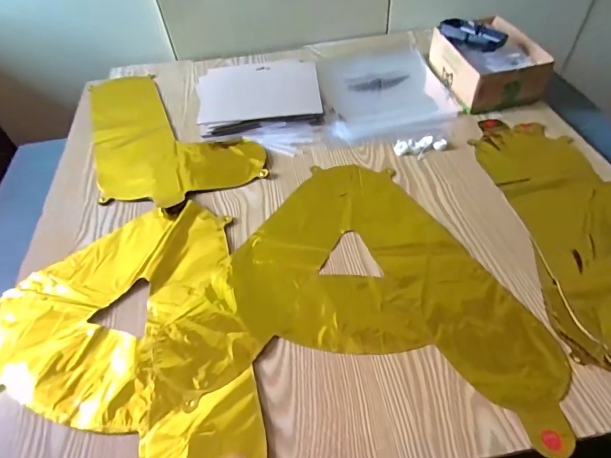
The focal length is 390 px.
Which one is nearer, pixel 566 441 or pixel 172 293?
pixel 566 441

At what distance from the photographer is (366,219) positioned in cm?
51.2

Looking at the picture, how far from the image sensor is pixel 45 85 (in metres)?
0.959

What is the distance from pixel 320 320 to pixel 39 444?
285mm

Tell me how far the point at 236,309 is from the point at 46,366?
20.1 cm

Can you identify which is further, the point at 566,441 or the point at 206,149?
the point at 206,149

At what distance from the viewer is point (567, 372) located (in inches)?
14.51

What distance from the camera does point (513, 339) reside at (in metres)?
0.396

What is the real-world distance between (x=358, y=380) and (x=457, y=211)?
0.864 ft

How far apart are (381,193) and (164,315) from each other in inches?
12.43

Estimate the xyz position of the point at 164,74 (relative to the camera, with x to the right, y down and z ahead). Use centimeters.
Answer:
(-28.9, -31.7, 80.5)

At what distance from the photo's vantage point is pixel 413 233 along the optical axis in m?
0.490

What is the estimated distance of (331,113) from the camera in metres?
0.676

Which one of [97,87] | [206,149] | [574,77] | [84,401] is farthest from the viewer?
[574,77]

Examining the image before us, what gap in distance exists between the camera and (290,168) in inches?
23.35

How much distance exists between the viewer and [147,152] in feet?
2.110

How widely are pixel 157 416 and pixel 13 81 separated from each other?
949mm

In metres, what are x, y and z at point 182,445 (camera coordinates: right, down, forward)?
(-0.108, 0.190, 0.345)

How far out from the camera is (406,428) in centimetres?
34.8

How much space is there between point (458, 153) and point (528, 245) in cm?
18.7

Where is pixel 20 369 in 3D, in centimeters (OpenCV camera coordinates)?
(-29.5, 14.6, 40.6)

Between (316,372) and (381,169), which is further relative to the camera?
(381,169)

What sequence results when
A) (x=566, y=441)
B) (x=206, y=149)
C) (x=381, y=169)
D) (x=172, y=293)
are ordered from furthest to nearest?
(x=206, y=149) > (x=381, y=169) > (x=172, y=293) > (x=566, y=441)
